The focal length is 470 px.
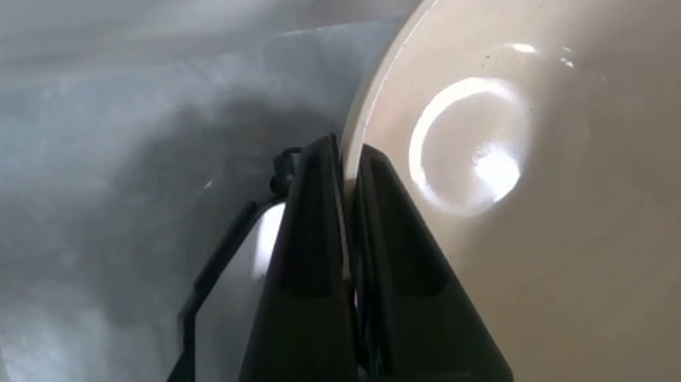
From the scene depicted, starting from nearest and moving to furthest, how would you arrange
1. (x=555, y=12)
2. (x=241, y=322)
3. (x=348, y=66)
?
(x=555, y=12)
(x=241, y=322)
(x=348, y=66)

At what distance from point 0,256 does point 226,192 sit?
0.32 m

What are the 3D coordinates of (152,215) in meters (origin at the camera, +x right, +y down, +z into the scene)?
(-0.285, 0.037, 0.684)

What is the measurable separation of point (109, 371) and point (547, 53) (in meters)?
0.74

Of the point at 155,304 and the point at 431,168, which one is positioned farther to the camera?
the point at 155,304

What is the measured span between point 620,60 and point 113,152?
649 millimetres

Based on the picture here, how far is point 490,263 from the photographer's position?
0.17m

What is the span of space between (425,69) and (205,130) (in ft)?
2.00

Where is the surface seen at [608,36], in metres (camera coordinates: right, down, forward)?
(0.089, -0.051, 0.158)

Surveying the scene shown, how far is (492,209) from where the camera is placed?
0.589 feet

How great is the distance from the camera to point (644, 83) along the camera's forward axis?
163mm

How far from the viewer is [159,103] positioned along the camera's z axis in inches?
26.49

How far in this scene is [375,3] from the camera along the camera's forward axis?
64.3 centimetres

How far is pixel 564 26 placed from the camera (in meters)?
0.16

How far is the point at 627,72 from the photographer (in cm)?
16.4

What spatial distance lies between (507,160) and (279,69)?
62.0 cm

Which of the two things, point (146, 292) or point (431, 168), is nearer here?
point (431, 168)

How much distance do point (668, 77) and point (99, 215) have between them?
0.68 metres

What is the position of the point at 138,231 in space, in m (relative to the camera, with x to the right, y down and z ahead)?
(-0.304, 0.060, 0.679)

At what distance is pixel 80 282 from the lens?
0.65 metres

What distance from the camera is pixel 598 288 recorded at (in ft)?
0.57

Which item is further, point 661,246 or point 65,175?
point 65,175

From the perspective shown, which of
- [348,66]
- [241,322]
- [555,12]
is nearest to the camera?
[555,12]
